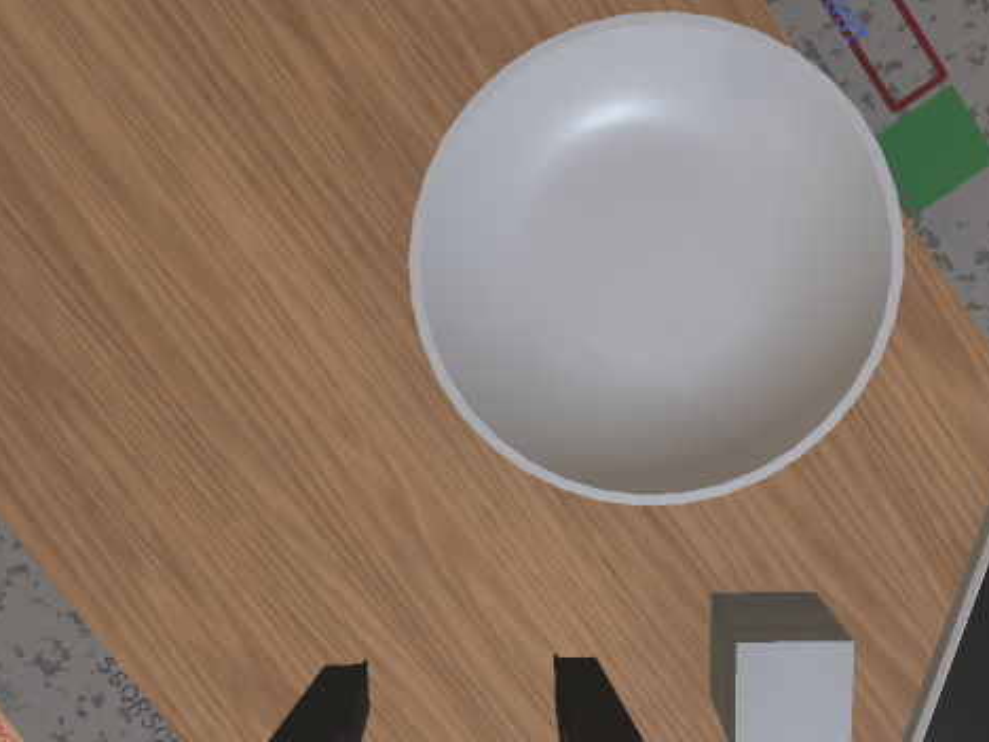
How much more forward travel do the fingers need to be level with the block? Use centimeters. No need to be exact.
approximately 7 cm

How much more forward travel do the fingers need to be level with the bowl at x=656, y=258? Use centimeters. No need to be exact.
approximately 9 cm

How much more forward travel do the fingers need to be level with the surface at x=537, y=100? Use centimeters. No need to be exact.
approximately 8 cm

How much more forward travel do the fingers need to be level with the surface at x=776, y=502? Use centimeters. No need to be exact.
approximately 10 cm

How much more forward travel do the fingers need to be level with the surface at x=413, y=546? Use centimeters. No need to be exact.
approximately 10 cm

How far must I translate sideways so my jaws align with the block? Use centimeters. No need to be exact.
8 cm right

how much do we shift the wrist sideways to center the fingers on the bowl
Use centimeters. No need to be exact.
5 cm right

